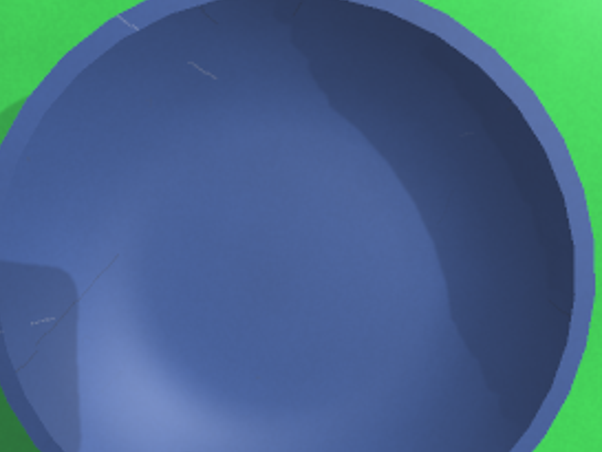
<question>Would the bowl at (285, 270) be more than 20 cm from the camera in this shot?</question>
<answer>No</answer>
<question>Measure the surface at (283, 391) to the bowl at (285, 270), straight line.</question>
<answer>Approximately 2.2 cm.</answer>
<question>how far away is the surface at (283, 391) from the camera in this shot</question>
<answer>Somewhere near 12.5 cm.</answer>
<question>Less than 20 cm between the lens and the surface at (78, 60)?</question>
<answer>Yes</answer>
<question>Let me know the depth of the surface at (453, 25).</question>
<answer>It's about 9.9 cm away.</answer>
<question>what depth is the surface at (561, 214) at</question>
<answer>Estimated at 10.4 cm.</answer>
